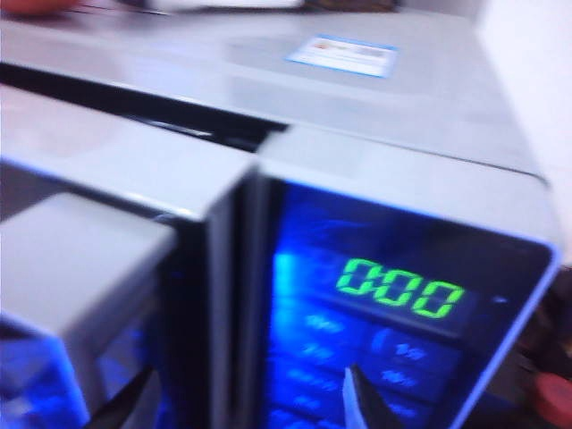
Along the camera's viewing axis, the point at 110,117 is 0.13 m out.
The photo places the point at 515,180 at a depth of 0.12 m.
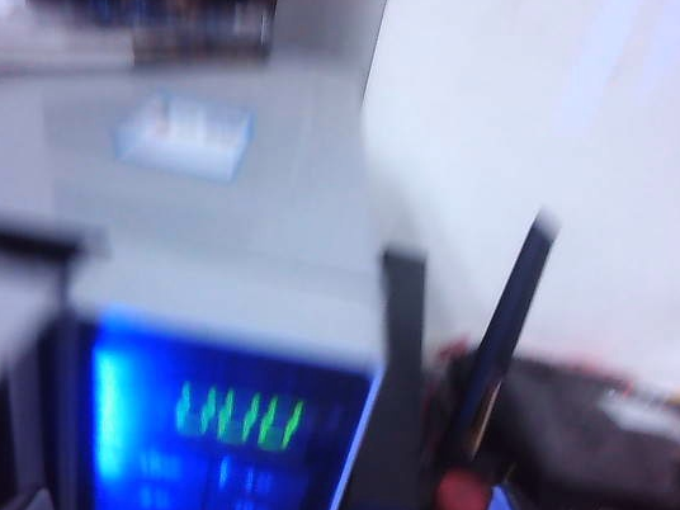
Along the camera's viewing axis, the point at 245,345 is 0.15 m out.
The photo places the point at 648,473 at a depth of 0.39 m.
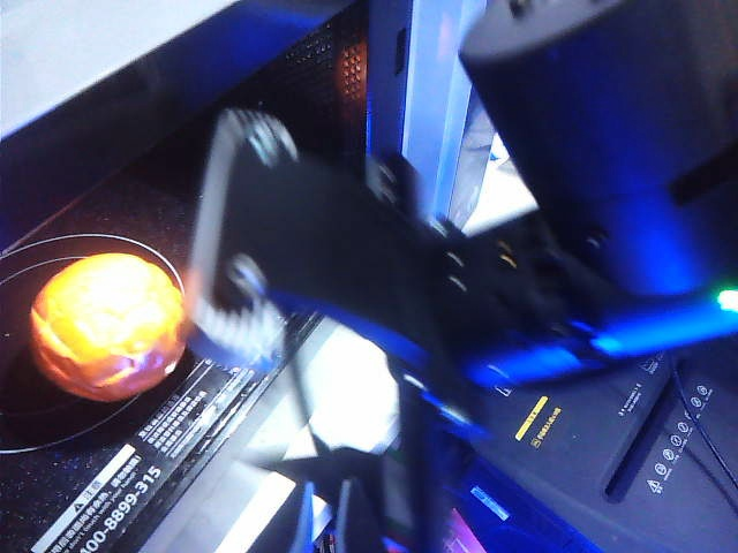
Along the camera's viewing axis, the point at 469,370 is 0.17 m out.
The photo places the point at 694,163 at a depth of 0.10 m.
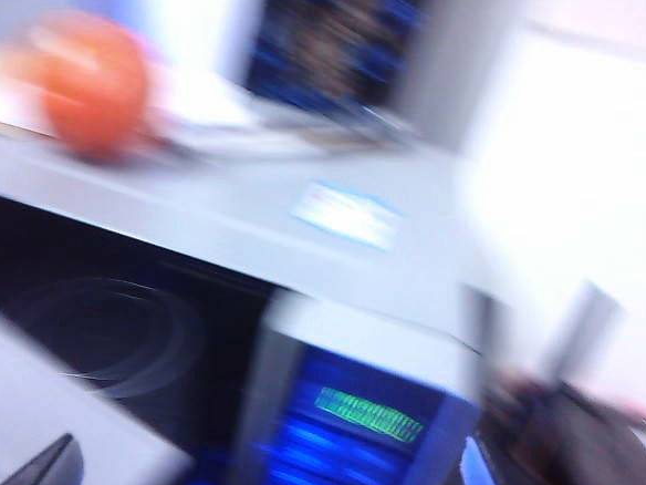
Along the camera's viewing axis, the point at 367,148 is 0.44 m out.
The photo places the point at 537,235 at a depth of 0.57 m.
